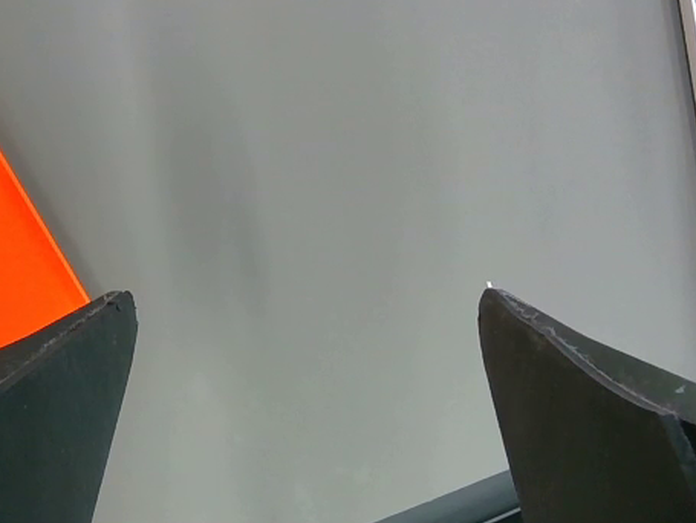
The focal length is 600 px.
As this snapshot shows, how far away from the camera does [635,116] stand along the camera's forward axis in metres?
0.435

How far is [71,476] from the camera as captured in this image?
0.355 feet

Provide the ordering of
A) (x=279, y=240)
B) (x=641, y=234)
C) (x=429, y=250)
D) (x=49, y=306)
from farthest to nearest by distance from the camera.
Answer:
(x=641, y=234) > (x=429, y=250) > (x=279, y=240) > (x=49, y=306)

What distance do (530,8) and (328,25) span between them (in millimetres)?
148

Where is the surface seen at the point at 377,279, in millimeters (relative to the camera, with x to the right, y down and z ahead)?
(16, 10, 348)

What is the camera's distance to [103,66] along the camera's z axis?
27.7cm

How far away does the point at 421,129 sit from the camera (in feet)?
1.171

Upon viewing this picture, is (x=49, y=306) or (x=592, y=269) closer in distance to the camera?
(x=49, y=306)

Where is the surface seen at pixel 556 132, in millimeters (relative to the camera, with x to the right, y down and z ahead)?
(137, -86, 403)

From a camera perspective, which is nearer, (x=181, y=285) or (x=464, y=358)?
(x=181, y=285)

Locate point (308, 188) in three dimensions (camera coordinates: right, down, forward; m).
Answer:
(-0.022, -0.040, 0.327)

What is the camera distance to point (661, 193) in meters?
0.449

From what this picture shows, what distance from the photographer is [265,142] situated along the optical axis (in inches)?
12.39

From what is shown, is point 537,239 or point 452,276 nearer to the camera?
point 452,276

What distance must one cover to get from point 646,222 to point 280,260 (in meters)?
0.279

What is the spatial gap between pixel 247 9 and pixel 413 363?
22.1 cm

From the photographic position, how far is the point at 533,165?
39.5 centimetres

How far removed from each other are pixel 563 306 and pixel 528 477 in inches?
12.17

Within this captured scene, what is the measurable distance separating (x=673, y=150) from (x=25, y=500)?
479mm

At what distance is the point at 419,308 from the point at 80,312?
0.258 metres

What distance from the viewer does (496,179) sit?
383 mm

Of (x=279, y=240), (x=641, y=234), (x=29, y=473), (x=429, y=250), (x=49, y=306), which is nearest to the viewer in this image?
(x=29, y=473)

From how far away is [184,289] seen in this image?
0.299 m
